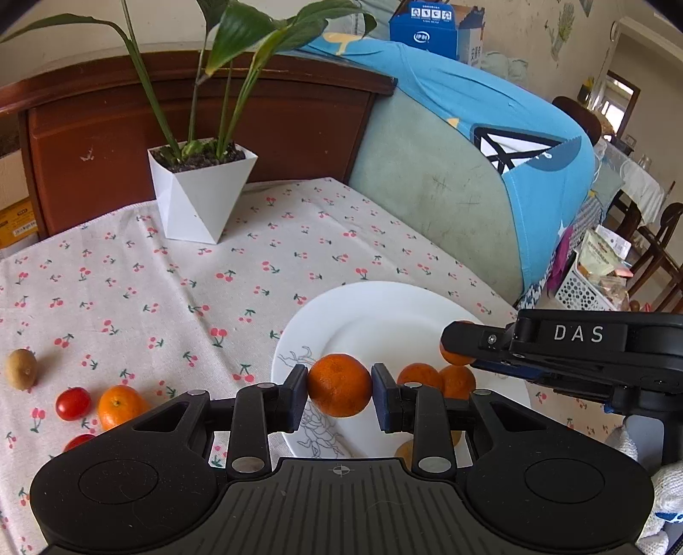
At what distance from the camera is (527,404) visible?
8.58 inches

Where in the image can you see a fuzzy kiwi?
(20, 369)

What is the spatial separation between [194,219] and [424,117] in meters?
0.32

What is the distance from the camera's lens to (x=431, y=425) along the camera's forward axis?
7.7 cm

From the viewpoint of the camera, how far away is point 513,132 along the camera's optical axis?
0.30 meters

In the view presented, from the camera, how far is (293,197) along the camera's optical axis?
1.277 feet

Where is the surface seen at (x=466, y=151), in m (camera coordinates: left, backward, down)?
(-0.155, -0.352, -0.182)

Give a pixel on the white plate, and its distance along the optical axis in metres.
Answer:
[384,312], 0.266 metres

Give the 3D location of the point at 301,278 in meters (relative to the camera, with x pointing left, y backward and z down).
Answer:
(0.038, -0.285, -0.015)

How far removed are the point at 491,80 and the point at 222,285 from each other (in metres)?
0.39

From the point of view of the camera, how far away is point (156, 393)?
0.17 m

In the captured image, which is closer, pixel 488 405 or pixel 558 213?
pixel 488 405

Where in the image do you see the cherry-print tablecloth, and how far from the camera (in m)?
[171,290], 0.231 m

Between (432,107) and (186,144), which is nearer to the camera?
(186,144)

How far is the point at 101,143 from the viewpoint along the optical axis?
215 mm

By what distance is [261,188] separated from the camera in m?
0.39

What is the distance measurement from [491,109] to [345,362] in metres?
0.35

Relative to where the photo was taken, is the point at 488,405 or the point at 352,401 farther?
the point at 352,401

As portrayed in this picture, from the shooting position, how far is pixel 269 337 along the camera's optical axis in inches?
9.06

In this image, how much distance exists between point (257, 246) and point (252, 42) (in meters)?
0.22

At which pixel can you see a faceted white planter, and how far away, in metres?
(201,192), 0.243 metres
